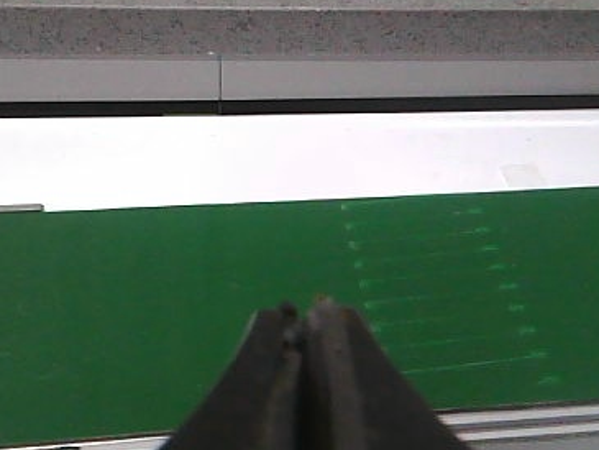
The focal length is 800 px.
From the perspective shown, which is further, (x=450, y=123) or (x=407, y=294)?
(x=450, y=123)

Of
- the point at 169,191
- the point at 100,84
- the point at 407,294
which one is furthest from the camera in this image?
the point at 100,84

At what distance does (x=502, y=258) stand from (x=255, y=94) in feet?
0.938

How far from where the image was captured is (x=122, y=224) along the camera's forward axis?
1.444ft

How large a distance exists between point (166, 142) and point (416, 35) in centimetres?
20.6

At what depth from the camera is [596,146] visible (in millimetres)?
627

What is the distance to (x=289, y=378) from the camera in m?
0.098

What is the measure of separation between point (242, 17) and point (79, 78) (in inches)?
5.46

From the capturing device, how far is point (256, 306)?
0.398 metres

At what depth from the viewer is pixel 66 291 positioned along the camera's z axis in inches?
15.80

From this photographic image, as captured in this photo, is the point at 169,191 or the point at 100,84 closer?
the point at 169,191

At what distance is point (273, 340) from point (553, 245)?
1.179 feet

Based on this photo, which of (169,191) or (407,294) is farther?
(169,191)

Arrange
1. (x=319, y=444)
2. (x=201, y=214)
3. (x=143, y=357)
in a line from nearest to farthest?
(x=319, y=444) < (x=143, y=357) < (x=201, y=214)

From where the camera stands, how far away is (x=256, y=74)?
24.76 inches

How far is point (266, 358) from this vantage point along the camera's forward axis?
0.332 feet

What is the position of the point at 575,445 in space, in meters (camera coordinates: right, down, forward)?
(0.142, 0.113, 0.424)

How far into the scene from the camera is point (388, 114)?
2.136 feet

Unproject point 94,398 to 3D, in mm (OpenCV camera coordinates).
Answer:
(-88, 74, 354)

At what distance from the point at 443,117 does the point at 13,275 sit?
0.374 m

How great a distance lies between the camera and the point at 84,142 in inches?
23.90

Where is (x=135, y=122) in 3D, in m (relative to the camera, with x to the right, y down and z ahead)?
(-0.129, -0.081, 0.630)

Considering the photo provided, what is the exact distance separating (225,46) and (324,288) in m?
0.263
